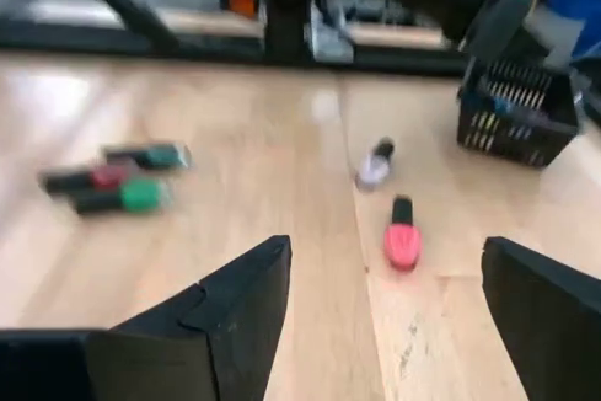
Along the gripper's pointing direction, the basket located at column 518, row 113 lies ahead of the fingertips by 9.9 inches.
The forward distance from the fingertips along the tool axis to the pink bottle is 5.6 inches.
Measured sideways from the fingers, the position of the basket is 5.5 inches to the right.
